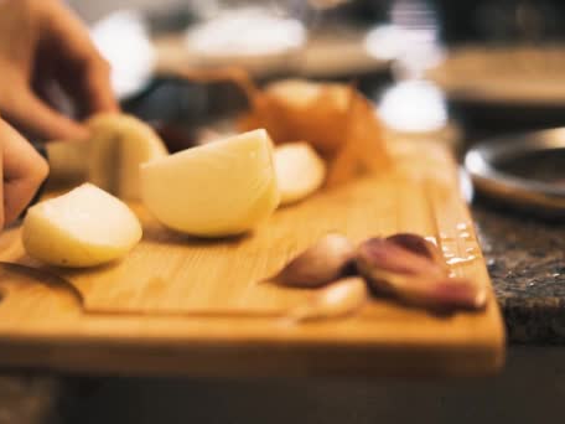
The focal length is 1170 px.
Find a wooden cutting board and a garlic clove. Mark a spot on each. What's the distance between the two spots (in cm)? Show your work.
Wooden cutting board: pixel (191, 296), depth ≈ 40.2 cm
Garlic clove: pixel (415, 274), depth ≈ 39.8 cm
Gap across the image ≈ 7.7 cm
Depth gap = 40.2 - 39.8 = 0.4 cm
Distance = √(gap across the image² + depth gap²) = √(7.7² + 0.4²) = 7.7 cm
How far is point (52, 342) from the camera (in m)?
0.380
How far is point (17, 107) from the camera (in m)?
0.540
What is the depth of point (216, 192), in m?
0.453
